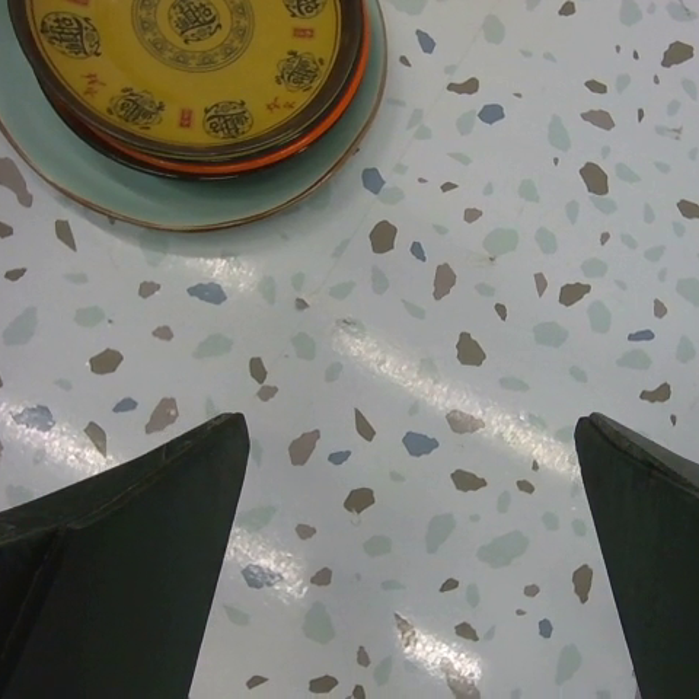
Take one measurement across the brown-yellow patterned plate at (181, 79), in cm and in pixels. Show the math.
Physical size: about 13.2 cm
Opposite edges: (38, 79), (347, 79)
Size in pixels = 347 - 38 = 309 px
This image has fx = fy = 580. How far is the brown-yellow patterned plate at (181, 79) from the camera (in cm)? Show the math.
Depth = focal length * physical size / size in pixels = 580 * 13.2 / 309 = 24.8 cm
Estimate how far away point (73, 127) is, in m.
0.255
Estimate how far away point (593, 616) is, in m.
0.301
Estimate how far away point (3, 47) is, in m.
0.278
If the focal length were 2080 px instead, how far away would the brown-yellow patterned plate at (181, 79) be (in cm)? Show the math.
Depth = focal length * physical size / size in pixels = 2080 * 13.2 / 309 = 88.9 cm
